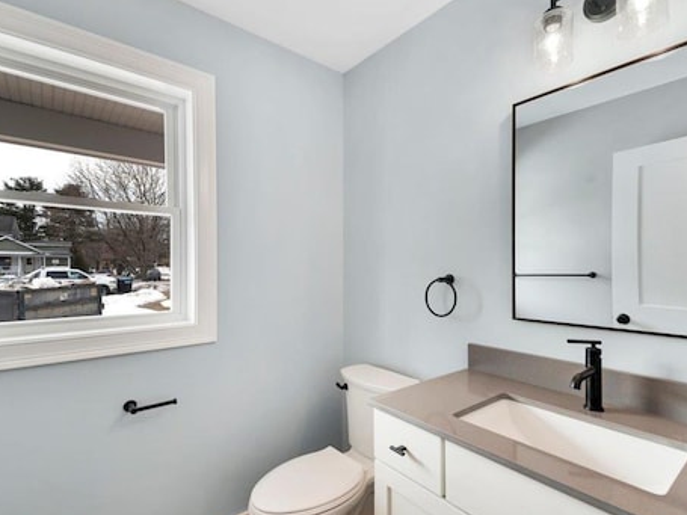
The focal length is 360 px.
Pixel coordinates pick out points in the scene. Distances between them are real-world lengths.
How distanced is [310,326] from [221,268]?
0.59 m

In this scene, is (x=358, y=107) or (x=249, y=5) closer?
(x=249, y=5)

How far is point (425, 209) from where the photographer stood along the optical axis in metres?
1.69

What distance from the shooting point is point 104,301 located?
1544 mm

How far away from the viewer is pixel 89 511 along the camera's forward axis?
4.45 feet

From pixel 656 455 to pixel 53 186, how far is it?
84.7 inches

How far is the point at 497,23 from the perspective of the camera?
4.72 ft

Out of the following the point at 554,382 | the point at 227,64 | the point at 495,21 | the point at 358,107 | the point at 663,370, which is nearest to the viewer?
the point at 663,370

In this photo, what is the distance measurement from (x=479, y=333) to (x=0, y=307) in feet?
5.89

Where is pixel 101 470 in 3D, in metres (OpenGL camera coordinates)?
(-0.93, -0.82, -1.39)

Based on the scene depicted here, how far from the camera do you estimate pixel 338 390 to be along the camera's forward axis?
6.97 feet

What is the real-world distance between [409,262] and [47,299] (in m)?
1.51

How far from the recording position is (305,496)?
51.1 inches

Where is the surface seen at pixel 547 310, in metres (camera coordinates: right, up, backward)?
(0.72, -0.19, -1.26)

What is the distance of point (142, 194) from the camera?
165cm

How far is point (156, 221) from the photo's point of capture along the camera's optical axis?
168cm

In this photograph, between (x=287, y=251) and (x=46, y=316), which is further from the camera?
(x=287, y=251)

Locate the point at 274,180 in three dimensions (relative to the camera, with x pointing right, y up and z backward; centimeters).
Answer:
(-35, 39, -190)

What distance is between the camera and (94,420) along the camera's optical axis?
1.38m

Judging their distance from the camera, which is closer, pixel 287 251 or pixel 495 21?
pixel 495 21

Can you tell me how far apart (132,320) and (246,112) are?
3.61 feet

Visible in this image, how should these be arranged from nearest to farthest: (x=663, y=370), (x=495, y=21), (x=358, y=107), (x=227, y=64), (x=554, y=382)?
(x=663, y=370) < (x=554, y=382) < (x=495, y=21) < (x=227, y=64) < (x=358, y=107)

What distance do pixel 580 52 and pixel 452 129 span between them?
50cm
